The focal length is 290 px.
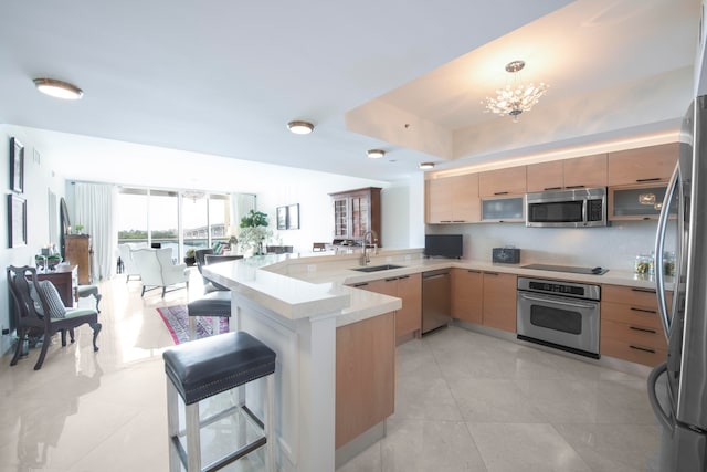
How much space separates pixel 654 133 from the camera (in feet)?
8.65

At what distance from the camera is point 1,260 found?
297 centimetres

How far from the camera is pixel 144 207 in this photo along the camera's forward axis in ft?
28.1

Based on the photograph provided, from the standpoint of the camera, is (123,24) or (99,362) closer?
(123,24)

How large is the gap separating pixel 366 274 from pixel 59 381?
2810 mm

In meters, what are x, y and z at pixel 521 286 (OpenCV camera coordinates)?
(1.89, 0.57, 3.23)

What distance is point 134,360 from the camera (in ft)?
9.40

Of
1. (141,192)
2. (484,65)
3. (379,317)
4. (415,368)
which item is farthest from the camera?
(141,192)

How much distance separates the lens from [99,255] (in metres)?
7.57

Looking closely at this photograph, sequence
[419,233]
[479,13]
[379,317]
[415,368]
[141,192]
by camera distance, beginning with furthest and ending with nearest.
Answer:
1. [141,192]
2. [419,233]
3. [415,368]
4. [379,317]
5. [479,13]

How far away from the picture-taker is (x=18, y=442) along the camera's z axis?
1760mm

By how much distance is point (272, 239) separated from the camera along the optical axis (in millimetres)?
9383

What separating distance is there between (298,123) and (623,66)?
8.50 ft

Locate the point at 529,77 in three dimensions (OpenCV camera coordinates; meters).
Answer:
(1.47, -1.32, 2.40)

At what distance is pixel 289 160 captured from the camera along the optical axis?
3.74 meters

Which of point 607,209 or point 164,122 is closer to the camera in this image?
point 164,122

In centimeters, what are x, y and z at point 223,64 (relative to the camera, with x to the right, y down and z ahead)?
(-74, -98, 165)

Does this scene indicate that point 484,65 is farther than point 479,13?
Yes

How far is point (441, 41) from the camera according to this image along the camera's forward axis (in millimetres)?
1458

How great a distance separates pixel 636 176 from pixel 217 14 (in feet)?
11.9

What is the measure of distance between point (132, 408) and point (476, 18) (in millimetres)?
3211

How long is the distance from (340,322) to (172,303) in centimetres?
474

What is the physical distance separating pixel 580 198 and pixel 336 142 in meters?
2.64
